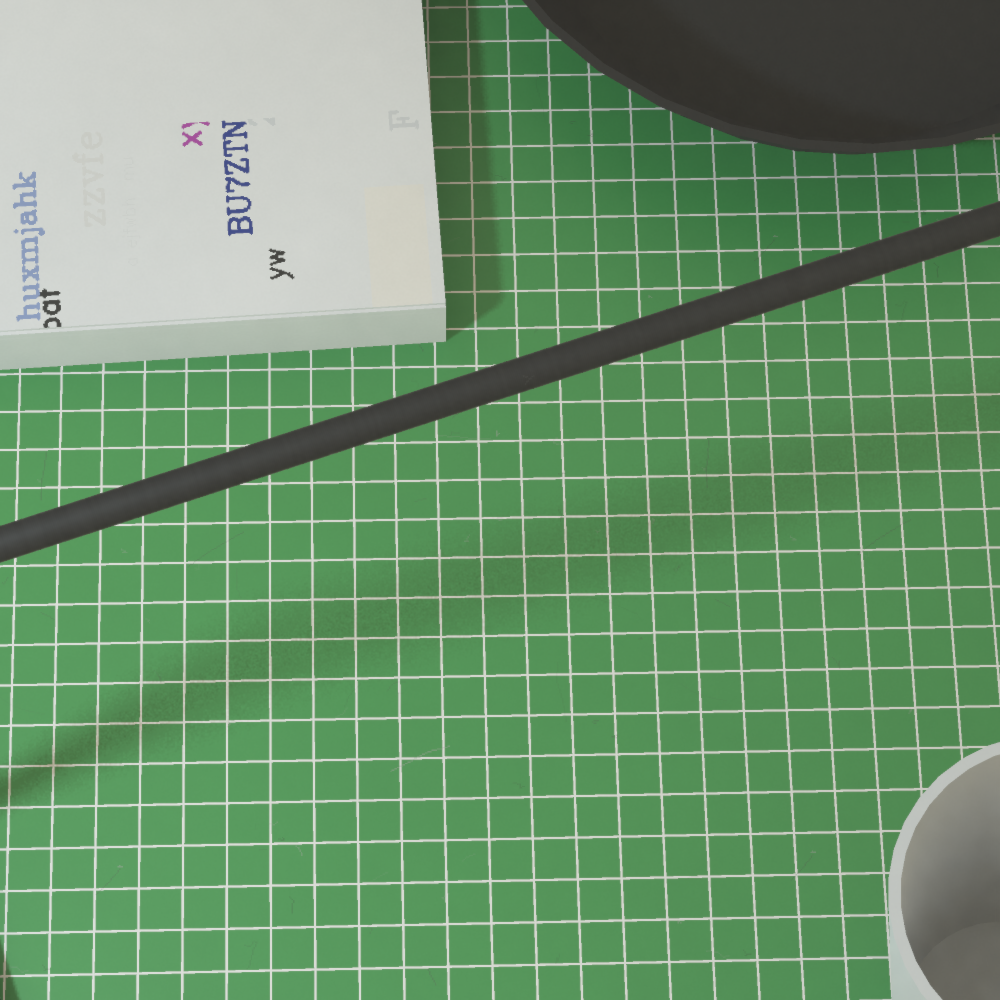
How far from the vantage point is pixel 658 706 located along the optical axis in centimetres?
106.6

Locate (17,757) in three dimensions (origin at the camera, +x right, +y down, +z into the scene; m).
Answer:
(-0.133, 0.071, 1.057)

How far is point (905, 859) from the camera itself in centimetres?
93.8

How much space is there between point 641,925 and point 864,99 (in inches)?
10.37

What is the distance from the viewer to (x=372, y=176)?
1104mm

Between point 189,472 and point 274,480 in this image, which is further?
point 274,480

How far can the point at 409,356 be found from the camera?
110.8 cm

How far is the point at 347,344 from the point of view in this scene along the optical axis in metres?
1.11

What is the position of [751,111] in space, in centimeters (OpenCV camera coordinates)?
(7.4, -11.5, 113.7)

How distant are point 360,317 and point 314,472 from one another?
0.05m

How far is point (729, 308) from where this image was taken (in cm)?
91.8

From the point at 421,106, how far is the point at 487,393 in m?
0.22

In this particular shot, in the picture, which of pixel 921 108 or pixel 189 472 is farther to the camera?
pixel 921 108

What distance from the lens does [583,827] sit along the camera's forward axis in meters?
1.05

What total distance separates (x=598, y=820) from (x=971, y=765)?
14.2 centimetres

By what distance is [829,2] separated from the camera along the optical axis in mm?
1152

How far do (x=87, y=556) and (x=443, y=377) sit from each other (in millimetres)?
115

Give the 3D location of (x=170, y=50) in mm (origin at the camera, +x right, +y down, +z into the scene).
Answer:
(-96, -131, 1120)

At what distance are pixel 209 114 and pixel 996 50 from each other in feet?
0.77

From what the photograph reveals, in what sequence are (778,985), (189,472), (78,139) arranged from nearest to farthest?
(189,472) < (778,985) < (78,139)

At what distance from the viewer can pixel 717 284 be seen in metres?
1.12

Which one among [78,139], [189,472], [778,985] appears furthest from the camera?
[78,139]

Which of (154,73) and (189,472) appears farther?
(154,73)
